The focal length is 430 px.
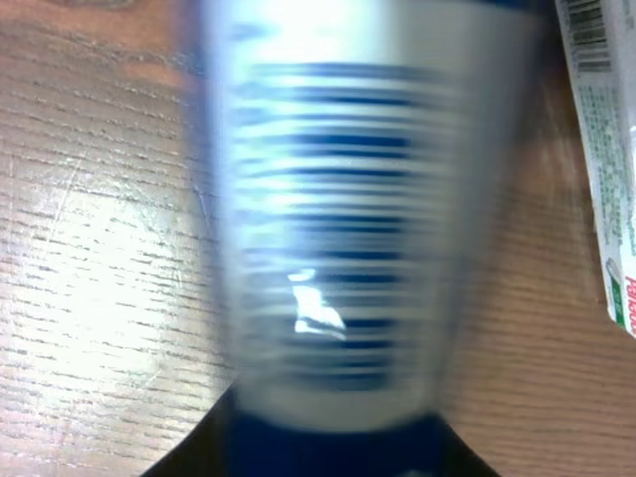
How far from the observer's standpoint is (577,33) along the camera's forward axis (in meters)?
0.114

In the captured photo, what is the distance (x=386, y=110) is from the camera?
0.409 feet

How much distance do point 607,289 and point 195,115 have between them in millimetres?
147

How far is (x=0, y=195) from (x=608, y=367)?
22.3 centimetres

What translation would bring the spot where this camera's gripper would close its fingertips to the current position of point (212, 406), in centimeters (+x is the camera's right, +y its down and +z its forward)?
(-4.0, 2.9, 6.7)

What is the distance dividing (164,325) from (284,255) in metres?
0.051

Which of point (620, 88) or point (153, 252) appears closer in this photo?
point (620, 88)

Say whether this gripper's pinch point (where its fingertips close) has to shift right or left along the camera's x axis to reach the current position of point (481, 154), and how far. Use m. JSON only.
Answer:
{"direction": "right", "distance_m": 0.050}

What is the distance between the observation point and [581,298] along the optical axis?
0.504 ft

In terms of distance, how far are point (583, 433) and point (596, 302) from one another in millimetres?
61

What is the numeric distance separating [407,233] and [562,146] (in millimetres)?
57

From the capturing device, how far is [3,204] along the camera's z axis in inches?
5.30

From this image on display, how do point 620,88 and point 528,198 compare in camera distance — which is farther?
point 528,198

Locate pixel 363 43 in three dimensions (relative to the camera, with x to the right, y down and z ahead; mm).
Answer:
(13, -54, 119)

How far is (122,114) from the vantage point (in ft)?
0.418

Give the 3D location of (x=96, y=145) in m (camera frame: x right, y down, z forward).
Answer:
(-0.067, -0.028, 0.130)

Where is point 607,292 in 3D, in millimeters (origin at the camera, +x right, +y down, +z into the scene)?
(100, 19, 146)

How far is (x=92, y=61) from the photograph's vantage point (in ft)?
0.402

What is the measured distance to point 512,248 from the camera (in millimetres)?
146

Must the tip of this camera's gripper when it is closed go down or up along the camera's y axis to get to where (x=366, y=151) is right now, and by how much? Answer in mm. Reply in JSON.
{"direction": "up", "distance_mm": 60}

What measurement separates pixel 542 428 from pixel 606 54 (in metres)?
0.141

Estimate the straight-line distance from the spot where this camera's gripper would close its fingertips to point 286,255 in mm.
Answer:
52

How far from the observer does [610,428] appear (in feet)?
0.571

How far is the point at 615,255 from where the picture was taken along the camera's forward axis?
0.437 feet
